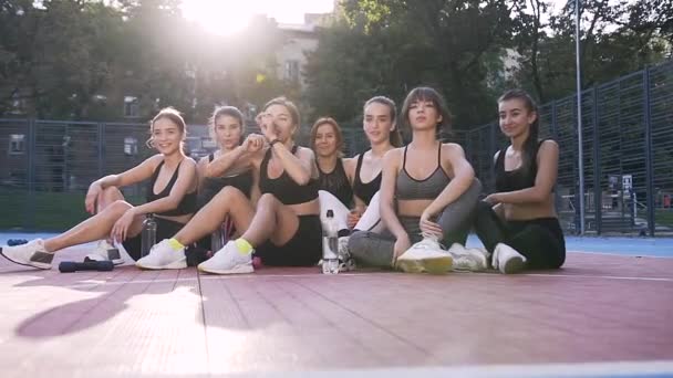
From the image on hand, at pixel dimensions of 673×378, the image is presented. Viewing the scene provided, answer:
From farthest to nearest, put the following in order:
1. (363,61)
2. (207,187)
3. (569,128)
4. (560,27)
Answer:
(363,61) > (560,27) > (569,128) > (207,187)

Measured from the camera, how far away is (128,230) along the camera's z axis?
4414 mm

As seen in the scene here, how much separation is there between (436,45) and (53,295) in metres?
19.2

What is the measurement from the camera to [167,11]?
27.8m

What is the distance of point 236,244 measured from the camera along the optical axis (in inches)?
147

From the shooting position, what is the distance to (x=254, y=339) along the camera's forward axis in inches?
57.9

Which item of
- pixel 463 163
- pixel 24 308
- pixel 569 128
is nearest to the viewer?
pixel 24 308

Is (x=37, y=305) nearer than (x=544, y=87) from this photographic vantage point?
Yes

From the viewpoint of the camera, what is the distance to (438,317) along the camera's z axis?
179cm

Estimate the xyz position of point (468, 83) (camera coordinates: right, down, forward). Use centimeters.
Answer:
(386, -308, 2203)

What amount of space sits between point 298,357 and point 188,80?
90.6 feet

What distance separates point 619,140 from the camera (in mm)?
10812

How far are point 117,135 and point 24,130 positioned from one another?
1.80 meters

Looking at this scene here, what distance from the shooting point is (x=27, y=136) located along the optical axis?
49.5 ft

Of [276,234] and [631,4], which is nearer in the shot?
[276,234]

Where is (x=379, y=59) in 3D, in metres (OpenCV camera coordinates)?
(1.29, -3.93, 22.86)

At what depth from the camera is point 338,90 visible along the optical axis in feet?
78.0

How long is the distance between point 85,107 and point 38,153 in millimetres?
10227

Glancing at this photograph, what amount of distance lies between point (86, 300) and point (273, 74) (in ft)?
95.9

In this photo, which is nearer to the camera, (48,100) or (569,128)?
(569,128)

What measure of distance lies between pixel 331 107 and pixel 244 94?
6.95 m

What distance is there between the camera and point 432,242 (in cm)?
329

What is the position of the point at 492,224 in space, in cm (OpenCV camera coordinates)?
(81, 19, 392)
